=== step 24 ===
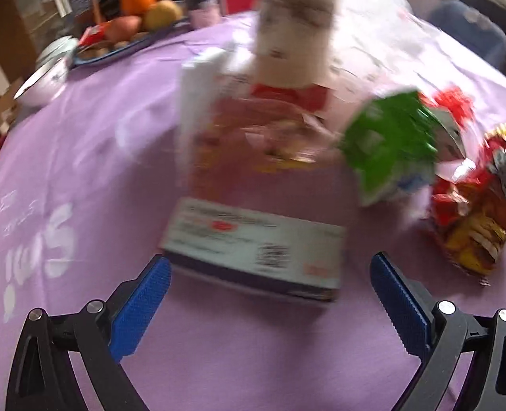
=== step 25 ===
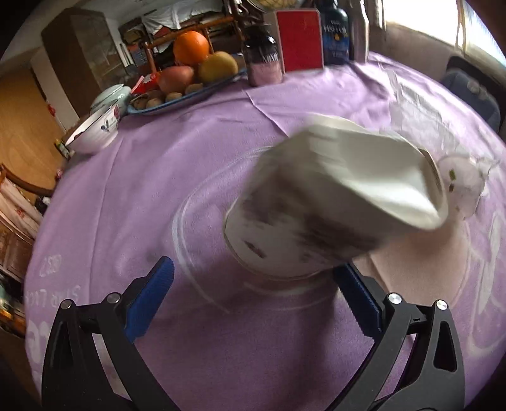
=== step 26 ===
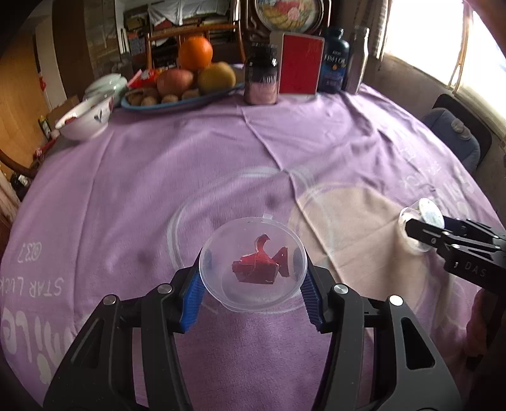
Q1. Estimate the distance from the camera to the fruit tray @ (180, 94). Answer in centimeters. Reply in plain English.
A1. The depth is 31.3 centimeters.

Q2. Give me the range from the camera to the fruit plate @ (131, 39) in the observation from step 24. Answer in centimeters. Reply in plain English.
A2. Looks like 35.0 centimeters.

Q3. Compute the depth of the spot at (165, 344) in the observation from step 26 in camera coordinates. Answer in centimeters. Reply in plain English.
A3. The spot at (165, 344) in the observation from step 26 sits about 4.5 centimeters away.

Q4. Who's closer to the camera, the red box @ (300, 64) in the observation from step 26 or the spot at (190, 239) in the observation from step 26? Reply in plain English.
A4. The spot at (190, 239) in the observation from step 26.

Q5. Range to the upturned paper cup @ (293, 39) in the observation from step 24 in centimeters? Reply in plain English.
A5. Around 13.4 centimeters.

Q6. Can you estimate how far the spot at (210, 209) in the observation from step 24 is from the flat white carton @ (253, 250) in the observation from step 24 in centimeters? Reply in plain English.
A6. I'd say 3.8 centimeters.

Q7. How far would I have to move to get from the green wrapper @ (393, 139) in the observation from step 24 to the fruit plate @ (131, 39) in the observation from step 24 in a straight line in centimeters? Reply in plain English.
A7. Best guess: 48.7 centimeters.

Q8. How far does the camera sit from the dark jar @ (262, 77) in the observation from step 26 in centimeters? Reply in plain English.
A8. Depth: 27.9 centimeters.

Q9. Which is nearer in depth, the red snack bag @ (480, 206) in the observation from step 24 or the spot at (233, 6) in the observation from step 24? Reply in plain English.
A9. It's the red snack bag @ (480, 206) in the observation from step 24.

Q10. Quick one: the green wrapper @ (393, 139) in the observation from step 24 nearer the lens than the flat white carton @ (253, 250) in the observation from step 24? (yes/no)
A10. Yes

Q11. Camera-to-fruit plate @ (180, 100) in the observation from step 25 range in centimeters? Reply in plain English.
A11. 28.5 centimeters or so.

